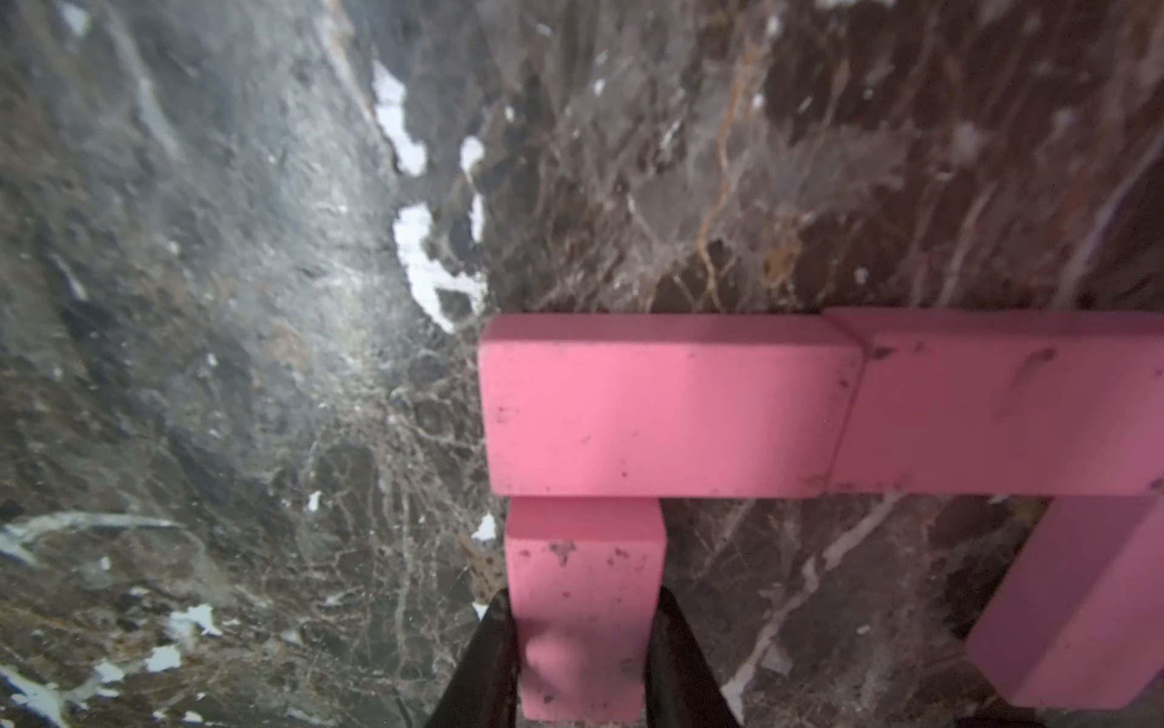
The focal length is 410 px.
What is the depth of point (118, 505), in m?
0.097
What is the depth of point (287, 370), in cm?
8.2
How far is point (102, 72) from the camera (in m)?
0.062
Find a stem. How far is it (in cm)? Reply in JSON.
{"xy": [667, 404], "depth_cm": 6.7}
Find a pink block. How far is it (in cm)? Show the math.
Pixel: (585, 568)
Edge pixels: (512, 610), (655, 611)
Size in the image = √((655 - 512)² + (611 - 610)²) = 143 px
Real size ≈ 2.8 cm
Depth = focal length · real size / size in the image = 410 · 2.8 / 143 = 8.0 cm
